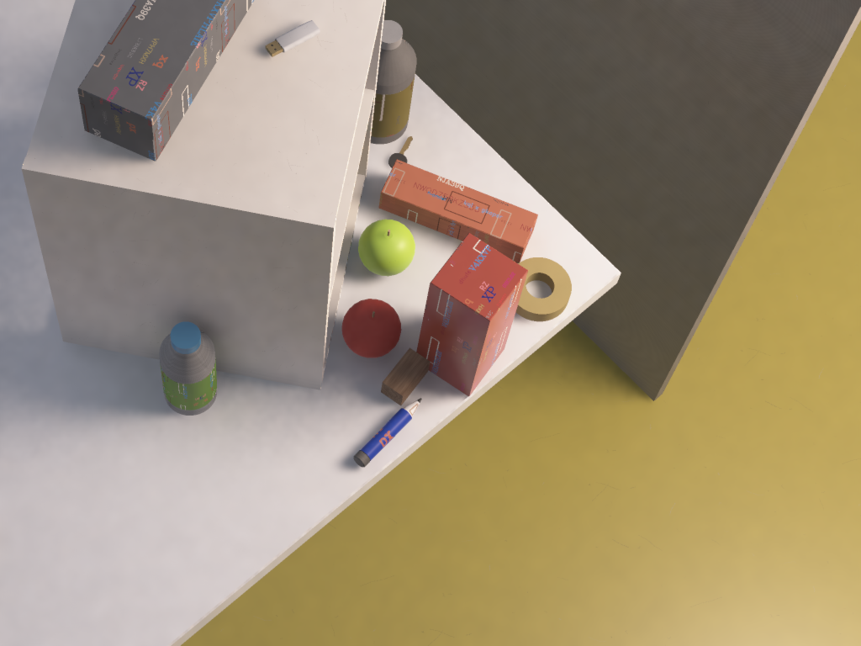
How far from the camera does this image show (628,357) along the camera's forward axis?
2.734 metres

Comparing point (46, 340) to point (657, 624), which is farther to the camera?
point (657, 624)

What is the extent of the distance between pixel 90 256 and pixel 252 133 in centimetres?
22.0

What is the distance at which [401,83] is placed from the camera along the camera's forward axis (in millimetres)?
1905

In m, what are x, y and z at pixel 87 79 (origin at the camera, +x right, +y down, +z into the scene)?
(-0.297, -0.211, 1.506)

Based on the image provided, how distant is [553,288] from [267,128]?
474 mm

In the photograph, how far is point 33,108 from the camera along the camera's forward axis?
1990 millimetres

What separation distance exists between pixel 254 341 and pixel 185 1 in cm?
39.0

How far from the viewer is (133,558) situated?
1.772m

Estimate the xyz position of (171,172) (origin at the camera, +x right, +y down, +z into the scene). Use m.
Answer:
(-0.232, -0.134, 1.553)

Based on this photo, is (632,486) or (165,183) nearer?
(165,183)

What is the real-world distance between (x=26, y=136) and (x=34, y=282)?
0.609 feet

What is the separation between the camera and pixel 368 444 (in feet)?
6.011

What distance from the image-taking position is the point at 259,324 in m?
1.748

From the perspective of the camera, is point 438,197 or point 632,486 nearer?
point 438,197

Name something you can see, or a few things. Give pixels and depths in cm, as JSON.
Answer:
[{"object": "USB stick", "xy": [293, 38], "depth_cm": 161.8}, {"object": "bottle", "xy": [188, 369], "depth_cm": 175.1}]

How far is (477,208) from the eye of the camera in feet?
6.370

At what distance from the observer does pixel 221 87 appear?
62.85 inches
